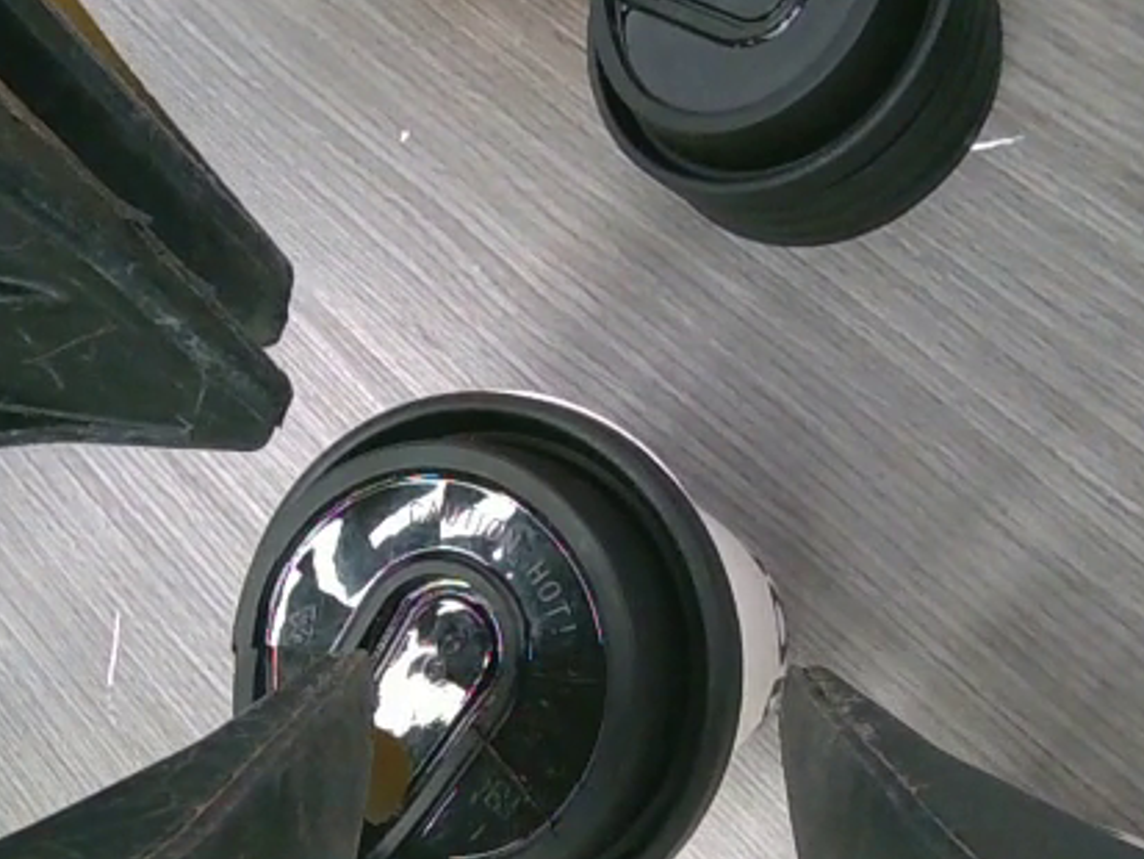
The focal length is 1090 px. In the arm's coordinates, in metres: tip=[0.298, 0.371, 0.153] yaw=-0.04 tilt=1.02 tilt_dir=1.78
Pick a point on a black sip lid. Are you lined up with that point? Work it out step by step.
Black sip lid: pixel (793, 51)
Where the gripper would land if lowered straight down: (585, 691)
Error right in the picture: about 0.019 m
Error up in the picture: about 0.129 m
Picture right, in the arm's axes = (cos(yaw), sin(yaw)) = (cos(-0.04), sin(-0.04)) = (0.999, -0.040)
Picture up, in the arm's axes = (-sin(yaw), cos(yaw)) = (0.040, 0.999)
Move = error right * picture right + error up * picture up = 0.019 * (0.999, -0.040) + 0.129 * (0.040, 0.999) = (0.024, 0.128) m
Target = tip + move = (0.298, 0.371) + (0.024, 0.128) = (0.322, 0.499) m
Distance to move = sqrt(0.024^2 + 0.128^2) = 0.130 m
Lined up (within 0.02 m)? 0.130 >= 0.02, so no
